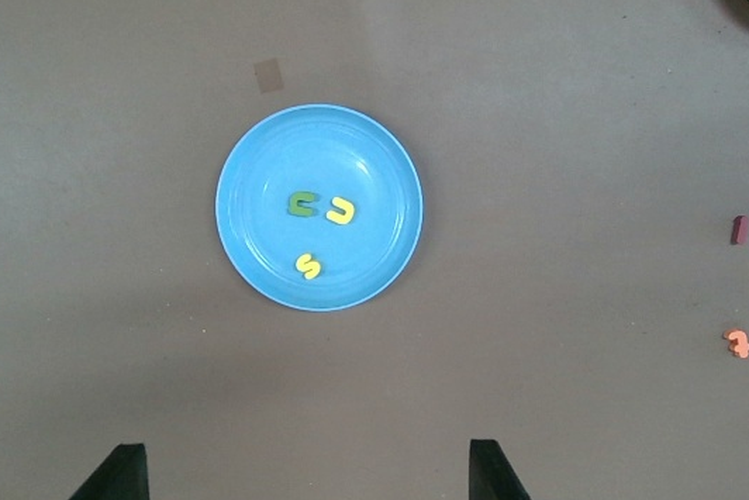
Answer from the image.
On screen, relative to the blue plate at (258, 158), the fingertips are lower.
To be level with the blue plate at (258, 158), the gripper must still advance 37.8 centimetres.
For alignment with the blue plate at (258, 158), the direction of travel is left.
